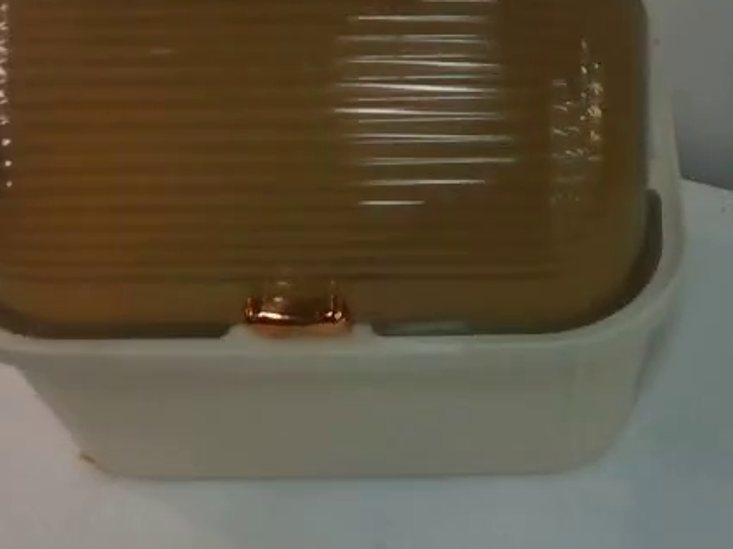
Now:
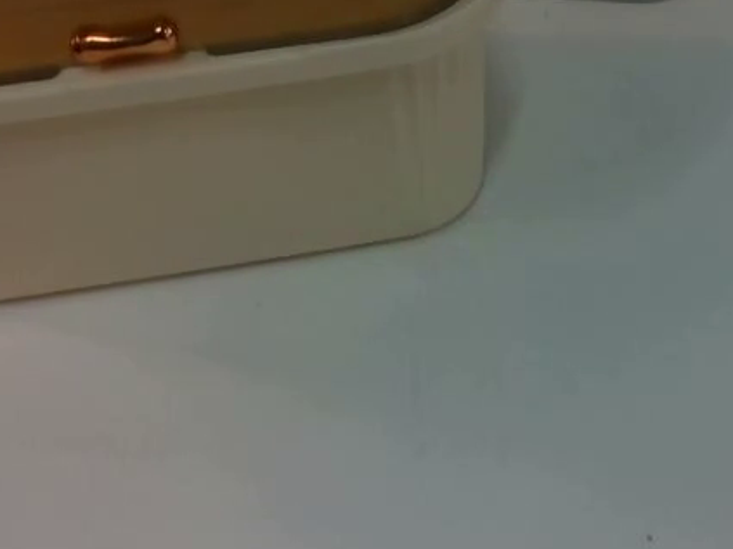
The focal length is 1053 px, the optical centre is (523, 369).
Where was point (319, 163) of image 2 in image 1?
[466, 416]
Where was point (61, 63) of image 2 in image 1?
[229, 321]
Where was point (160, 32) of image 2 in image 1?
[331, 316]
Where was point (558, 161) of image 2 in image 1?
[709, 400]
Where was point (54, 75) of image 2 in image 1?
[222, 334]
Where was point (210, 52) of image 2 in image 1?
[378, 331]
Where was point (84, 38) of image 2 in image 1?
[255, 313]
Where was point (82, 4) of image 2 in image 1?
[260, 274]
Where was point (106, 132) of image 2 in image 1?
[265, 382]
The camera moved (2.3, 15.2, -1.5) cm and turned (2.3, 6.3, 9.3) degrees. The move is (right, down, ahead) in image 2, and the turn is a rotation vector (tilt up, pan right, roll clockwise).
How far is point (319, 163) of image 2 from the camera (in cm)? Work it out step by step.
Match in image 1: (466, 416)
Lens distortion: small
Without the rotation = (466, 416) rotated by (-2.3, -6.3, -9.3) degrees = (361, 477)
Shift in y = 477 - 163 = 314 px
Pixels from centre = 477 - 369 = 108 px
Depth = (focal length × move down - pixels from centre × move ahead) / shift = (1053 × 15.2 - 108 × (-1.5)) / 314 = (16005.6 - (-162)) / 314 = 16167.6 / 314 = 51.5 cm
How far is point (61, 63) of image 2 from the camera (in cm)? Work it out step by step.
Match in image 1: (229, 321)
Lens distortion: small
Without the rotation = (229, 321) rotated by (-2.3, -6.3, -9.3) degrees = (100, 422)
Shift in y = 422 - 63 = 359 px
Pixels from centre = 422 - 369 = 53 px
Depth = (focal length × move down - pixels from centre × move ahead) / shift = (1053 × 15.2 - 53 × (-1.5)) / 359 = (16005.6 - (-79.5)) / 359 = 16085.1 / 359 = 44.8 cm
